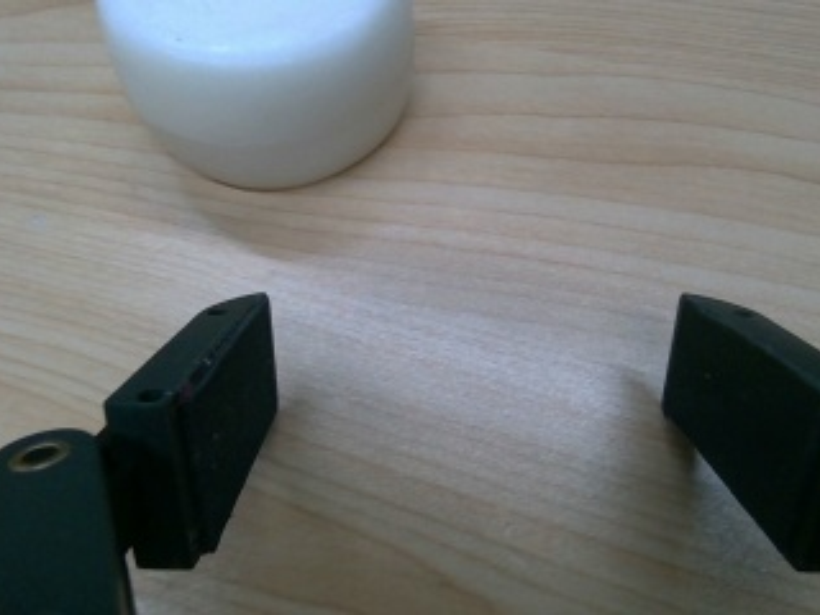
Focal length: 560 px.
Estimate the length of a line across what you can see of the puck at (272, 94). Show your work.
True size: about 5.8 cm
Edge pixels: (129, 94), (408, 94)
Size in pixels = 408 - 129 = 279 px
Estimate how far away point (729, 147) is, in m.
0.135
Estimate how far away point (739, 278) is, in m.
0.117
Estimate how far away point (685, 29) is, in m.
0.157
